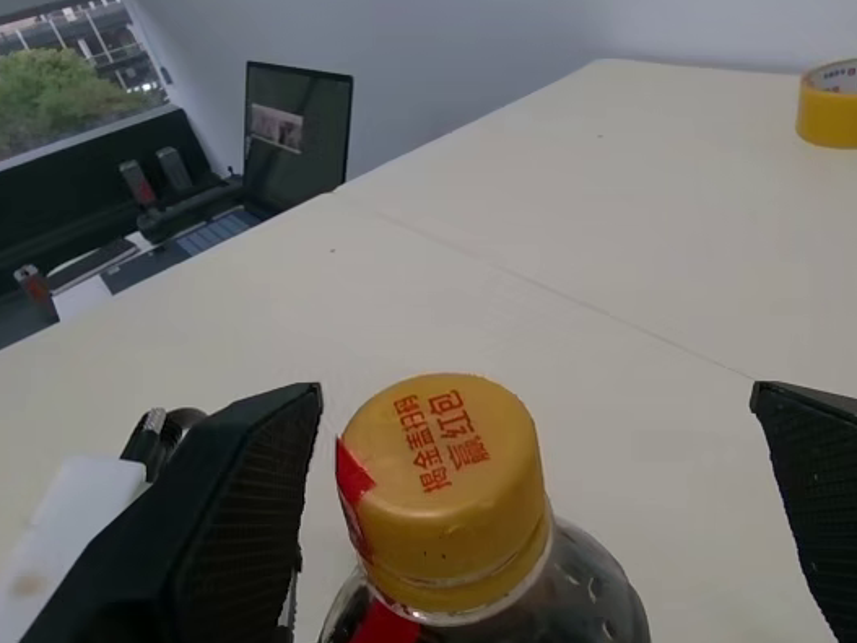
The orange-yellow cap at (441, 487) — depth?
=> 8.5 cm
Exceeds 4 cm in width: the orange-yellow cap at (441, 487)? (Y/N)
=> N
